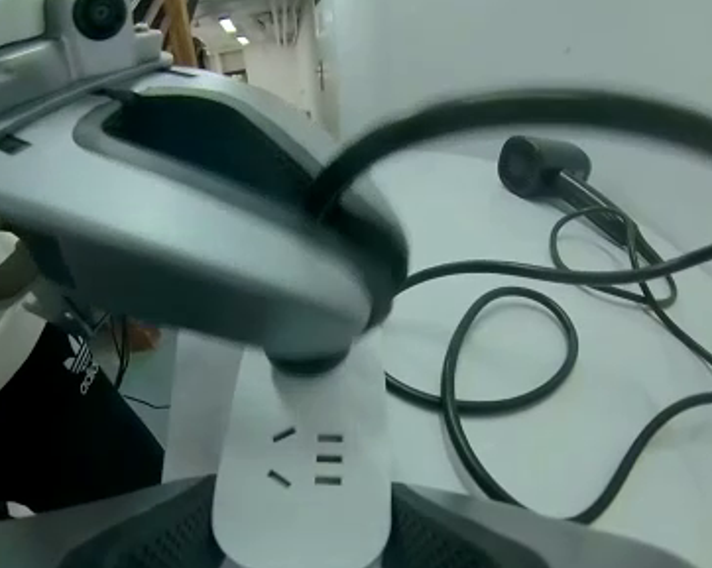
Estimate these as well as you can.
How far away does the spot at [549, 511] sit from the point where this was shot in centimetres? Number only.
9.5
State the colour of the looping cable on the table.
Black or very dark green.
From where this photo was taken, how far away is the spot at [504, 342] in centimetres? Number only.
17.2
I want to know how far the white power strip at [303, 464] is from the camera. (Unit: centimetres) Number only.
6.2
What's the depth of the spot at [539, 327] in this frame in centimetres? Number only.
18.2
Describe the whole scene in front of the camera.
A white power strip is held between dark gripper fingers over a white tabletop, with a grey and black robotic device looming above it. Loops of dark cable and a dark hair-dryer-like object lie on the table. At the left, part of a person in black trousers is visible, and a room with ceiling lights can be seen in the background.
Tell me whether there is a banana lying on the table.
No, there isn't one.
